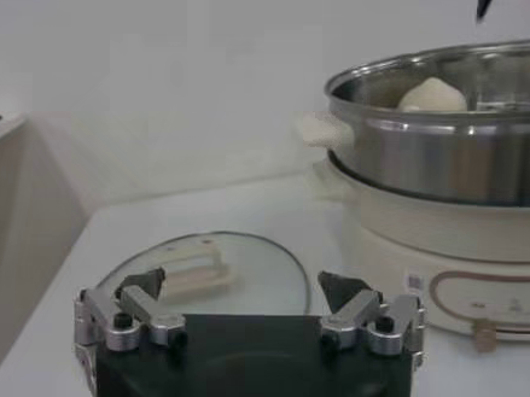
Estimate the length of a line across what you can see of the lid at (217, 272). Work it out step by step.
True size: about 26.3 cm
Opposite edges: (114, 271), (305, 274)
Apparent size = sqrt((305 - 114)^2 + (274 - 271)^2) = 191 px
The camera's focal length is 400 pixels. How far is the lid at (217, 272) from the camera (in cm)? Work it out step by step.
Distance = focal length * true size / apparent size = 400 * 26.3 / 191 = 55.1 cm
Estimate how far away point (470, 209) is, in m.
0.30
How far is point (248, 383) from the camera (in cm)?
12.4
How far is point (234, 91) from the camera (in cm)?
69.1
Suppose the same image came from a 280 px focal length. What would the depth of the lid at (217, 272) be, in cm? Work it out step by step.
Distance = focal length * true size / apparent size = 280 * 26.3 / 191 = 38.6 cm
